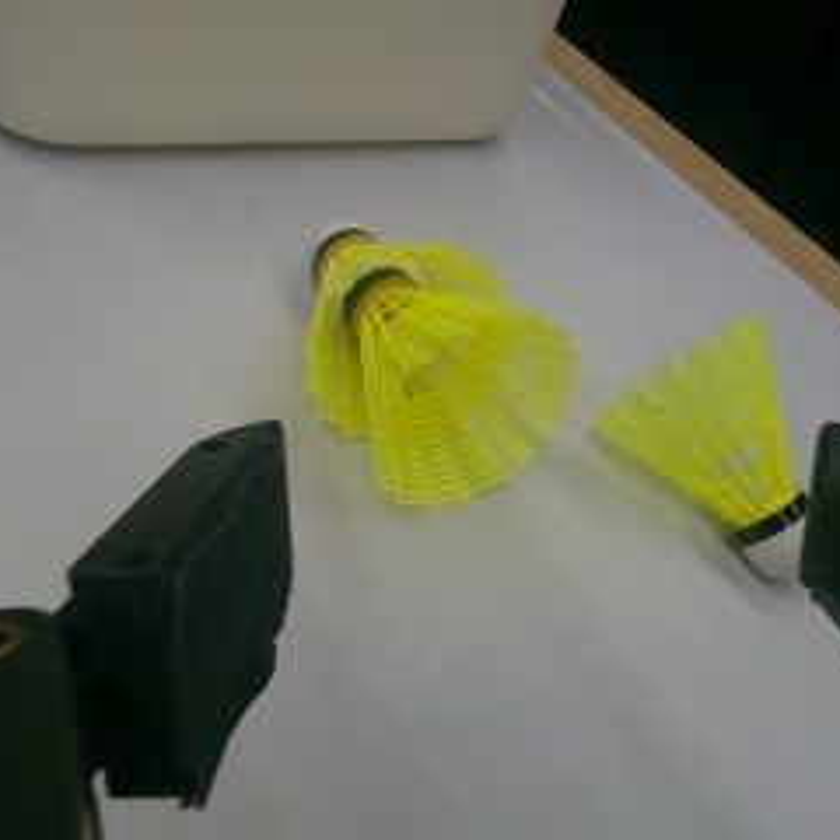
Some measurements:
Prompt: I need the width of the shuttlecock @ column 442, row 393.
(A) 4.0 centimetres
(B) 6.4 centimetres
(C) 2.5 centimetres
Response: B

Prompt: If you measured the shuttlecock @ column 442, row 393 with a tape, what would you get along its longest side?
(A) 55.7 centimetres
(B) 17.5 centimetres
(C) 9.8 centimetres
(D) 31.3 centimetres
Response: C

Prompt: Please tell me the depth of the white bin as seen from the camera.
(A) 25.4 centimetres
(B) 59.1 centimetres
(C) 38.7 centimetres
(D) 90.1 centimetres
Response: A

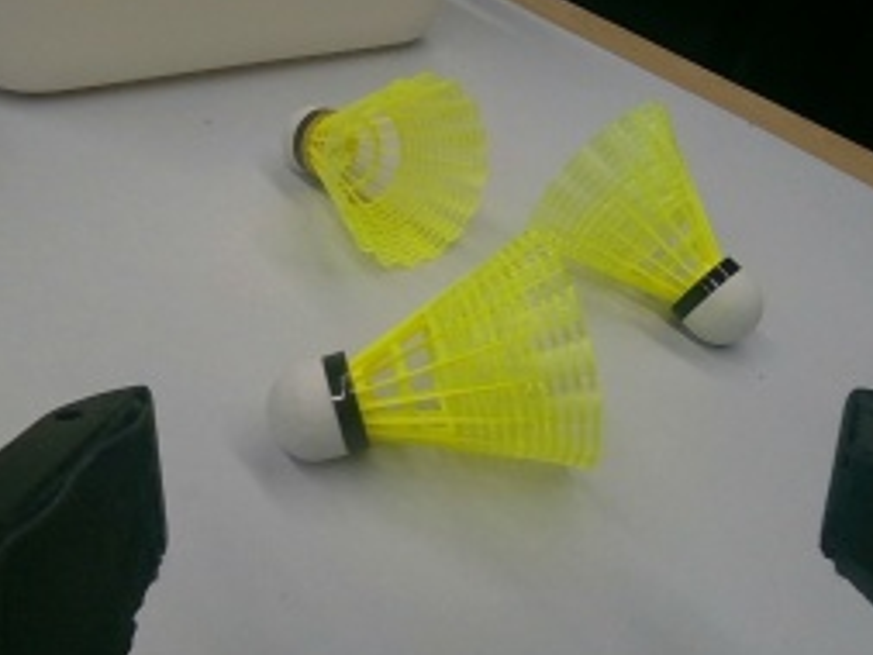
Prompt: Please tell me the depth of the shuttlecock @ column 388, row 149 as seen from the camera.
(A) 67.7 centimetres
(B) 17.5 centimetres
(C) 43.1 centimetres
(D) 27.4 centimetres
Response: D

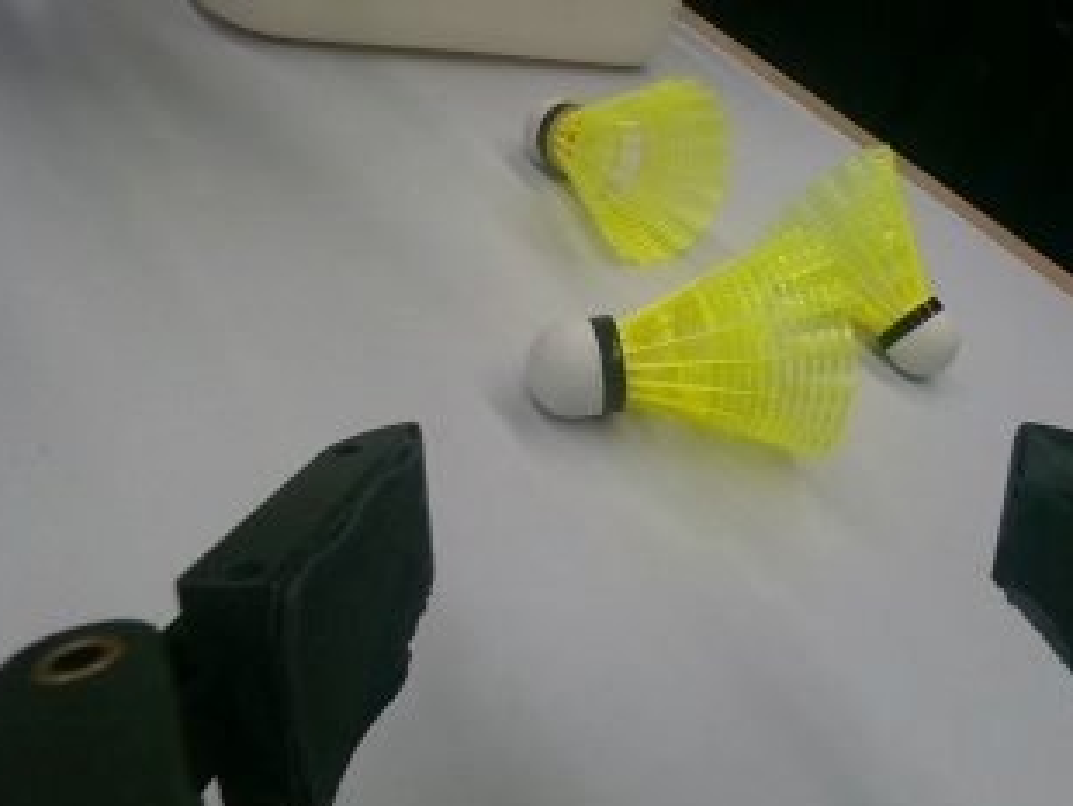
Prompt: Please tell me the depth of the shuttlecock @ column 635, row 147 as seen from the camera.
(A) 27.8 centimetres
(B) 13.5 centimetres
Response: A

